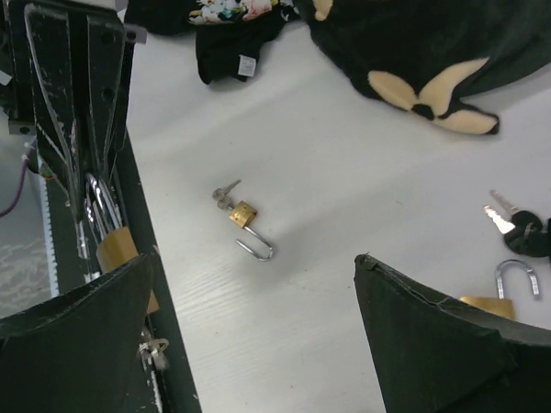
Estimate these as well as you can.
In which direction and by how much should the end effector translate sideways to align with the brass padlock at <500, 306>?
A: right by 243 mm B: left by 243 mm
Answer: A: right by 243 mm
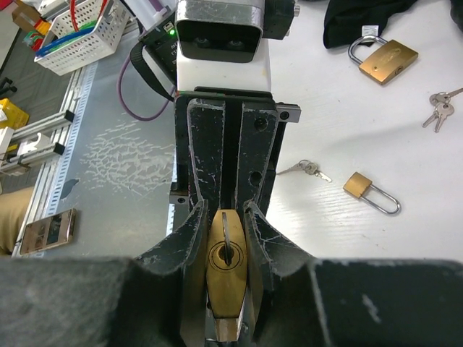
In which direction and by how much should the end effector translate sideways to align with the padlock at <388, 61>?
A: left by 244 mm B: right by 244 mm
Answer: B: right by 244 mm
